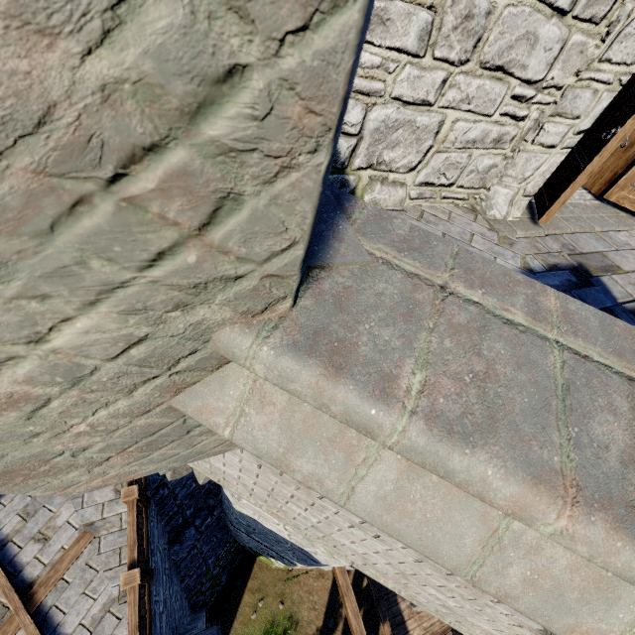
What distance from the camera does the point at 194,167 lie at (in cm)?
53

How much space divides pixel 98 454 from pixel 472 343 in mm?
1509

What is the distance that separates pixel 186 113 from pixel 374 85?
2638 millimetres

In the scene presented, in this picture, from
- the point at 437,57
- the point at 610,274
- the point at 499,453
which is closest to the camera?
the point at 499,453

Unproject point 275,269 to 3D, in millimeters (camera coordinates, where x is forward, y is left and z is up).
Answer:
(788, 105, 119)

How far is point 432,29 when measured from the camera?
7.66 feet

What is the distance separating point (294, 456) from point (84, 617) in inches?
281

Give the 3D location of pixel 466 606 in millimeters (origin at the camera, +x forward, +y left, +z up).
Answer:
(2090, -983, -1904)

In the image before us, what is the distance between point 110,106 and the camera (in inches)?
17.0

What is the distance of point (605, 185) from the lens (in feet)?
16.4

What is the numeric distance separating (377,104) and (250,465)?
2.95 meters

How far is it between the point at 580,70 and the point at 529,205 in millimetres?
1664

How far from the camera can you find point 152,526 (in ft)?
22.3

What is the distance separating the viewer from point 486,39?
252cm

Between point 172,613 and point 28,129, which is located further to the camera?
point 172,613

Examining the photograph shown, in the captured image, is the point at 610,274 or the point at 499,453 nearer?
the point at 499,453

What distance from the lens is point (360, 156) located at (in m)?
2.97

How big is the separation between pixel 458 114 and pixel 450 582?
144 inches

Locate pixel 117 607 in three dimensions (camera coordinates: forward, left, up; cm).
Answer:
(535, 337, -489)

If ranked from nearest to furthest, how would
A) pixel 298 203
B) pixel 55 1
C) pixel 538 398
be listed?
pixel 55 1, pixel 298 203, pixel 538 398

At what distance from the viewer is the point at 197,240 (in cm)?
65

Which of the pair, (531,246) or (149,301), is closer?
(149,301)

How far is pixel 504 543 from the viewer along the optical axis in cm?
97
